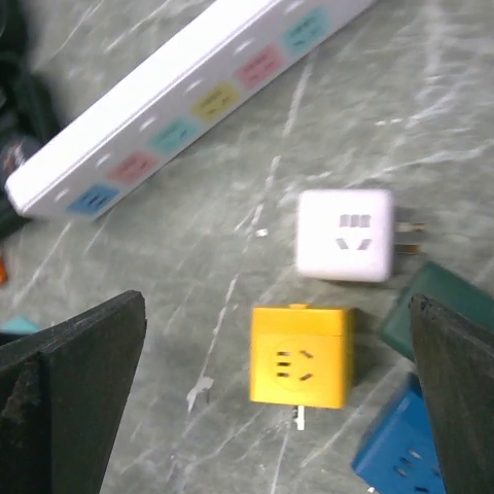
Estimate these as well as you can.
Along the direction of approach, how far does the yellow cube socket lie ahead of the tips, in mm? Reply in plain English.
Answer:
Depth-wise, along the approach, the yellow cube socket lies in front of the fingers by 52 millimetres.
